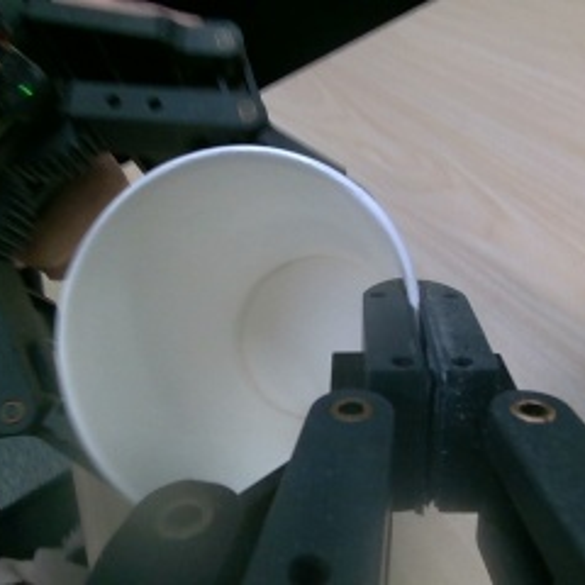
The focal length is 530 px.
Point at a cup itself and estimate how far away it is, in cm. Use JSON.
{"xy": [240, 249], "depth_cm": 13.2}
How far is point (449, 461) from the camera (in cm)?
7.6
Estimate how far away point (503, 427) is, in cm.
6.6
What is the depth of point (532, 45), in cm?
40.5
